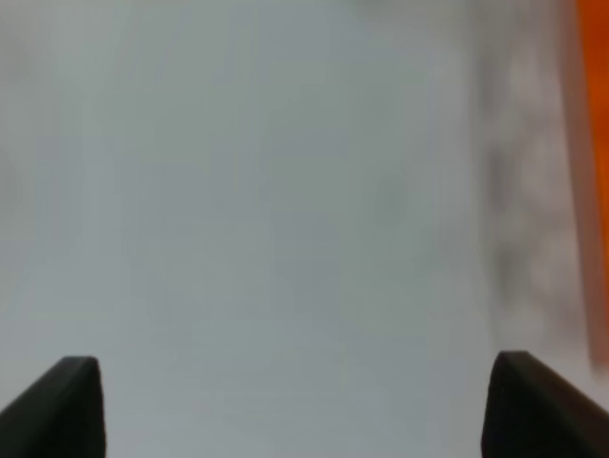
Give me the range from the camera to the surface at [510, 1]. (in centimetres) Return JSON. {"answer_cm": 28.1}
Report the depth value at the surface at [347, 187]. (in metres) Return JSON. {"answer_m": 0.276}
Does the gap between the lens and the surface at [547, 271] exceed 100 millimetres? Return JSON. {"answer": true}
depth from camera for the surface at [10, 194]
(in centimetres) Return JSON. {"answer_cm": 26.3}
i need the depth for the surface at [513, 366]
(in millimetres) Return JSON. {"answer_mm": 114}
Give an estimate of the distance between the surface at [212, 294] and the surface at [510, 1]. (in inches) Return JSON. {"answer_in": 6.1}
